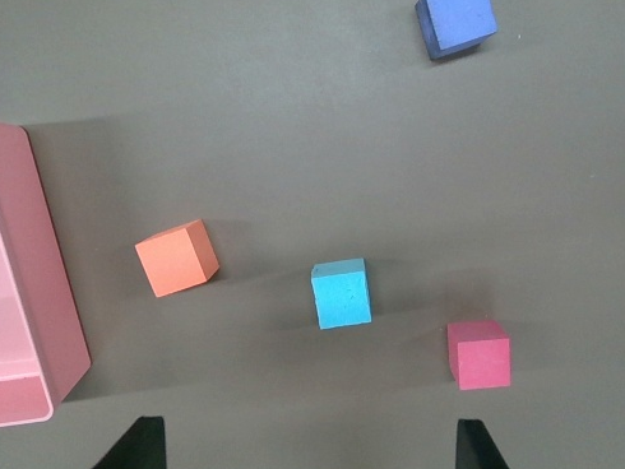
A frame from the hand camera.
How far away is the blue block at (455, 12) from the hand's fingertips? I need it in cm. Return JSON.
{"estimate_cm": 43.8}
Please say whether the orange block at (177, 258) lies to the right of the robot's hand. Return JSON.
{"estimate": false}
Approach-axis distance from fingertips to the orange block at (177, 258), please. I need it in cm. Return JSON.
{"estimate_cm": 36.5}
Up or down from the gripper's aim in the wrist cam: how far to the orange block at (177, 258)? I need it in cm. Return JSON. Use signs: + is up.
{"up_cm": 1.5}
